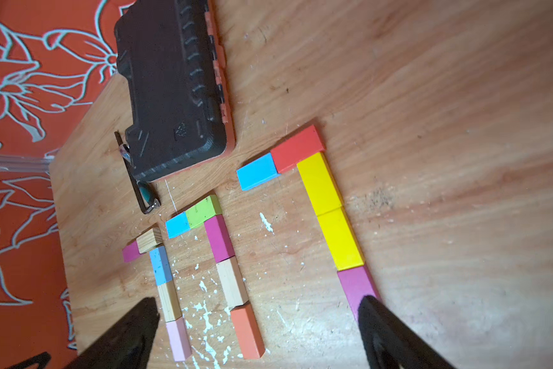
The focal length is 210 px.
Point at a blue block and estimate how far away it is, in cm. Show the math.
Location: (260, 171)
Opposite edges: (251, 162), (261, 183)
Apparent size = √((261 - 251)² + (183 - 162)²) = 23 px
Physical size ≈ 3.0 cm
Distance = focal length · physical size / apparent size = 210 · 3.0 / 23 = 27.4 cm
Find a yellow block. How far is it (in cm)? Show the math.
Location: (334, 223)
Opposite edges: (328, 245), (354, 235)
Apparent size = √((354 - 328)² + (245 - 235)²) = 28 px
Physical size ≈ 2.9 cm
Distance = focal length · physical size / apparent size = 210 · 2.9 / 28 = 21.8 cm
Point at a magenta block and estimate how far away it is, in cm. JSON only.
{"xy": [215, 226], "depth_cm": 32.1}
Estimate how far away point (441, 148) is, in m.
0.195
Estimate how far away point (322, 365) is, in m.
0.252
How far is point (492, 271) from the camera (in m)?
0.178
